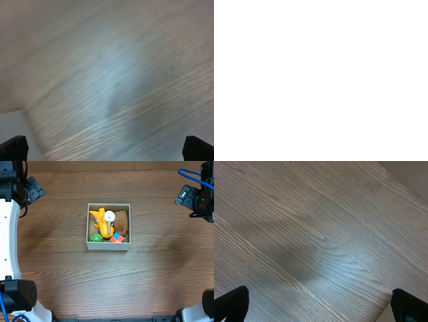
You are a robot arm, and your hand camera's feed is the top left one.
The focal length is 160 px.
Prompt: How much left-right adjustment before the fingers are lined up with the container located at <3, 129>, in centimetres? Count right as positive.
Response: -18.7

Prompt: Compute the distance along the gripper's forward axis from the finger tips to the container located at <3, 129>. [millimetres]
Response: 171

